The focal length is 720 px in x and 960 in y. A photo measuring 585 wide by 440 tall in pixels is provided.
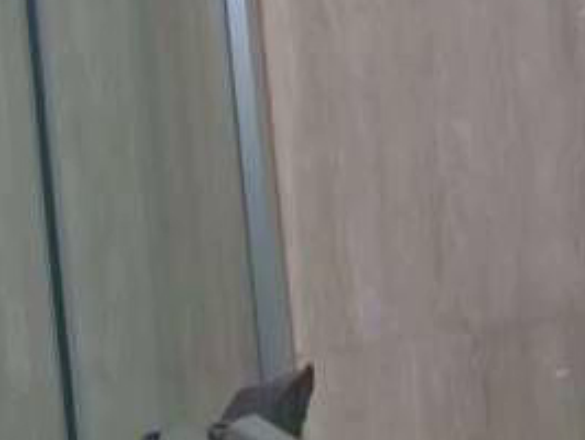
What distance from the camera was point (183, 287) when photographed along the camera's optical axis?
0.748m

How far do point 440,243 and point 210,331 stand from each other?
26.4 centimetres

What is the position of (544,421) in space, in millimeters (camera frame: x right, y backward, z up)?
(287, -784, -176)

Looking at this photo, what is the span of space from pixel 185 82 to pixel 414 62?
10.04 inches

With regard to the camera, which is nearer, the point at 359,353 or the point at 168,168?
the point at 168,168

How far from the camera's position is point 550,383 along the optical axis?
0.782 m

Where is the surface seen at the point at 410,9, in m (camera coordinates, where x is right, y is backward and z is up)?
(0.138, -0.826, 0.186)

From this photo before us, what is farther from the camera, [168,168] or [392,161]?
[392,161]

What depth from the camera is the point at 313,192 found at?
86.6cm

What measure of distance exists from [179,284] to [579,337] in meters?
0.437

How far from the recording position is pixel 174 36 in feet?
2.638

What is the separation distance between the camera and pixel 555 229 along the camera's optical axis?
77.7 cm

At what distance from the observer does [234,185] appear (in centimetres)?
84.3

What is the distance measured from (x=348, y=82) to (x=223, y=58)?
144mm

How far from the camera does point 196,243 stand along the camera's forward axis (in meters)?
0.786

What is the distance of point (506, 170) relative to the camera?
2.598 ft

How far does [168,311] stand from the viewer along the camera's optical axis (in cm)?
71.5

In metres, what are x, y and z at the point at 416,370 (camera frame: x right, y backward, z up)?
(0.146, -0.828, -0.133)

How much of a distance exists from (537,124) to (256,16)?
1.125 feet

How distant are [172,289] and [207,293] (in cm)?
6.4
